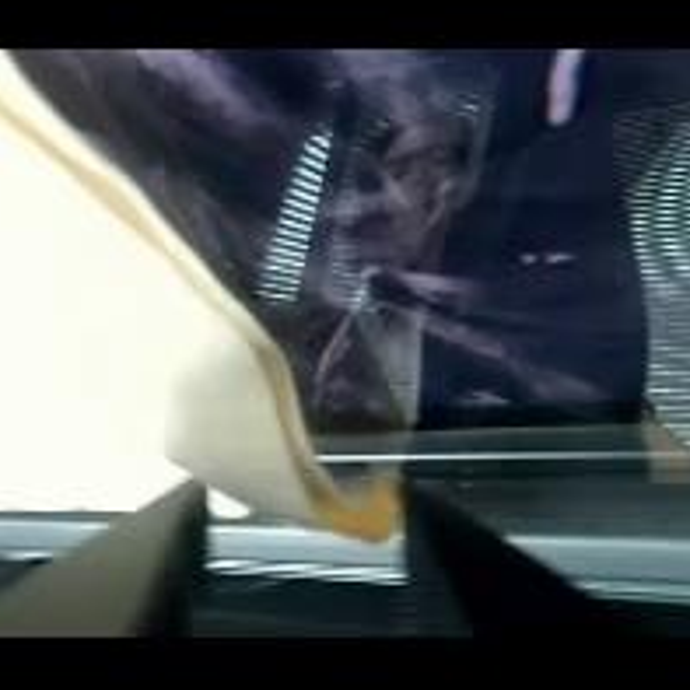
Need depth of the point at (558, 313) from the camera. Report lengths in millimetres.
It's about 136 mm away.
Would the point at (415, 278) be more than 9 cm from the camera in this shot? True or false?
true
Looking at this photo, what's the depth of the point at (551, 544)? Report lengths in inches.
It's roughly 7.9 in from the lens.
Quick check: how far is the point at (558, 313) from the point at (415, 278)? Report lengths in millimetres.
24 mm or so.
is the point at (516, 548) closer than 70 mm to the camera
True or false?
false
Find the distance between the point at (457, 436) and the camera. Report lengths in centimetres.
The camera is 17.7 cm from the point at (457, 436).
